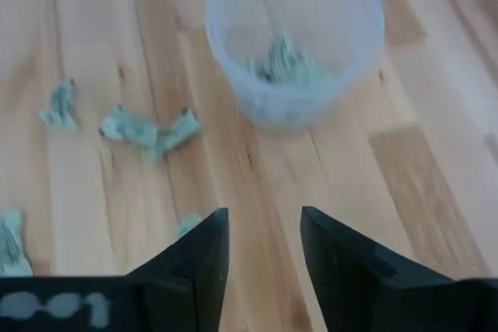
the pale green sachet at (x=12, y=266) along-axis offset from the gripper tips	84 mm
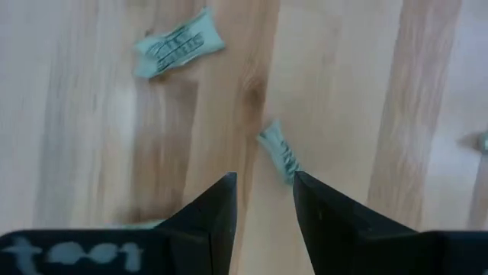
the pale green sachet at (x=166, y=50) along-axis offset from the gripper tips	56 mm
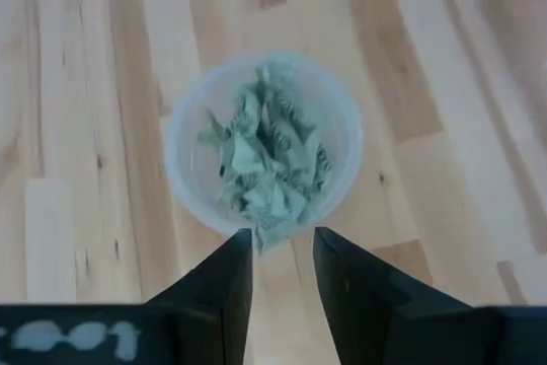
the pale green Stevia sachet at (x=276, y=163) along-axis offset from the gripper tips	81 mm
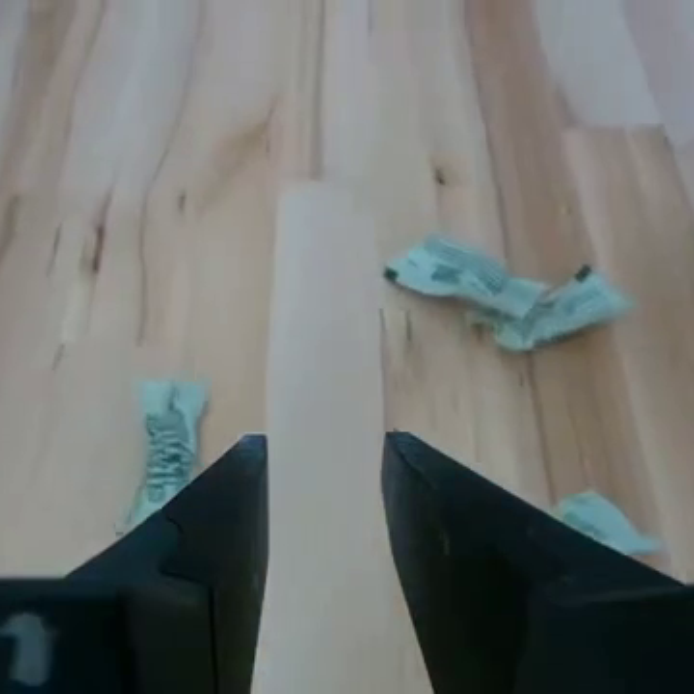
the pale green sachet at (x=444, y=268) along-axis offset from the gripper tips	143 mm
